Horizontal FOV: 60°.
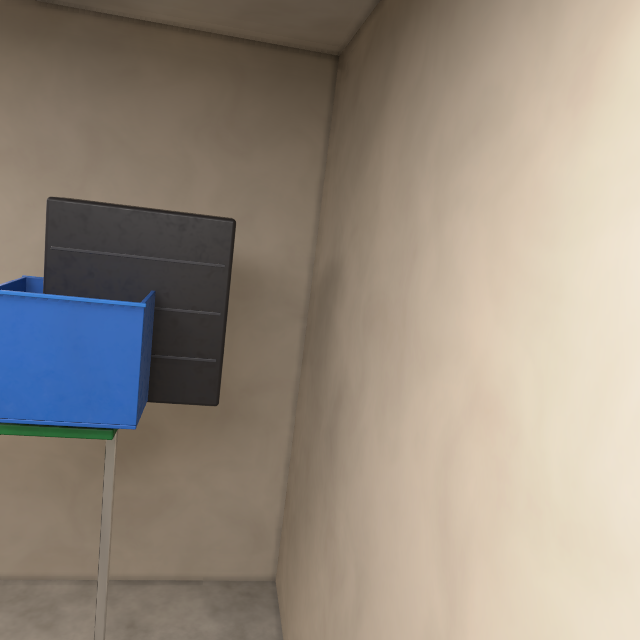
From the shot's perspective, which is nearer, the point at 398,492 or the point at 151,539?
the point at 398,492

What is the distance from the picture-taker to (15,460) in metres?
2.980

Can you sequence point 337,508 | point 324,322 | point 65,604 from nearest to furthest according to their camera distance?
point 337,508
point 324,322
point 65,604

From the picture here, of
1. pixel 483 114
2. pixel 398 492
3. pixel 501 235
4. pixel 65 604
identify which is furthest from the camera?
pixel 65 604

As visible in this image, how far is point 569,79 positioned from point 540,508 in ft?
2.135

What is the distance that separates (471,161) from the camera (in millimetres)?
1174

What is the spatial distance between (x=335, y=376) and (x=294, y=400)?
0.959 meters

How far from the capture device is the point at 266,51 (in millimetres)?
2794

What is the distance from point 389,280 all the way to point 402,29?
0.813 m

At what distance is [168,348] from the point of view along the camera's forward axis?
2.071 meters

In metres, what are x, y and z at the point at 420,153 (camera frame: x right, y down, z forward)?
(0.269, -0.446, 1.494)

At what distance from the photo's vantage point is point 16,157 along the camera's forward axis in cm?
270.2

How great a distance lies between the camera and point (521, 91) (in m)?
0.994

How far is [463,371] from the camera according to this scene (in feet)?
3.677

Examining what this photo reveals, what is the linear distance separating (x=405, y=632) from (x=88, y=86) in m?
2.670

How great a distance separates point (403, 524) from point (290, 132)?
7.040ft

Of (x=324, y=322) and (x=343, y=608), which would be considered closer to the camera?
(x=343, y=608)

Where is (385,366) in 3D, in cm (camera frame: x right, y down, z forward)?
(19.1, 13.6, 162.6)

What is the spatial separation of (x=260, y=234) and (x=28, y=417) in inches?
60.96

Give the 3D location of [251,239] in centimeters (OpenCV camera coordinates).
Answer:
(-36.4, -42.7, 296.0)

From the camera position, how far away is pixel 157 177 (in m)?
2.824

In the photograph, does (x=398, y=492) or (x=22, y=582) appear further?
(x=22, y=582)

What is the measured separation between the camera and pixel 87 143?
8.993 feet
